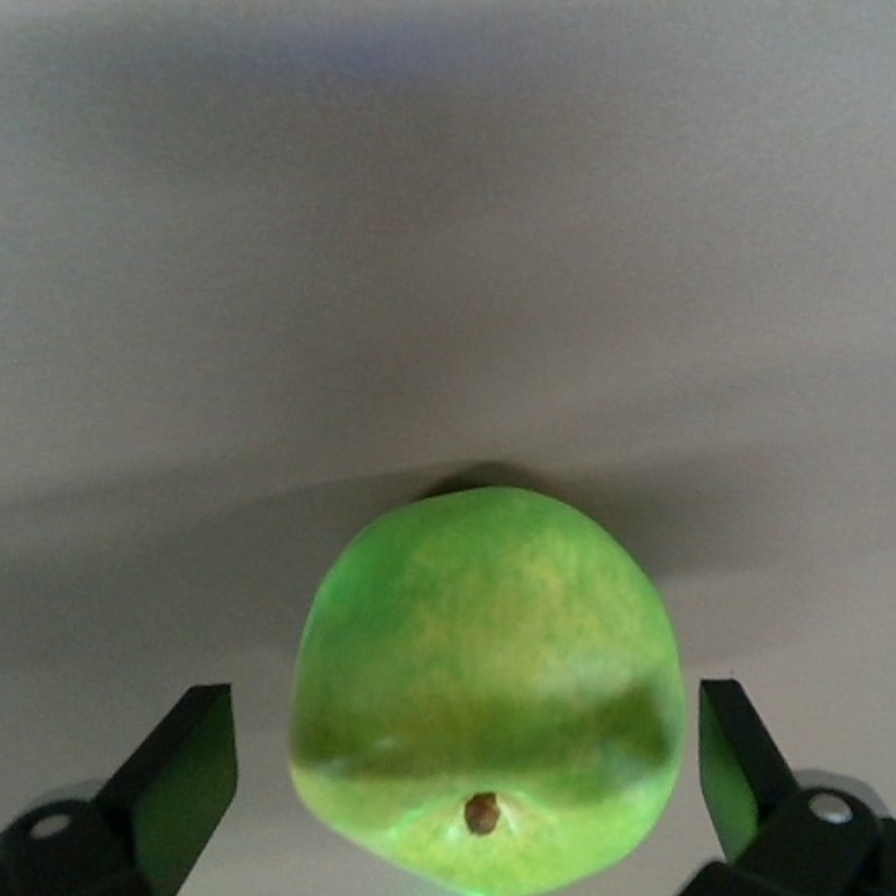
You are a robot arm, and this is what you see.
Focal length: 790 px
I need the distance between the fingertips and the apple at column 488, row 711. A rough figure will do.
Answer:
3 cm
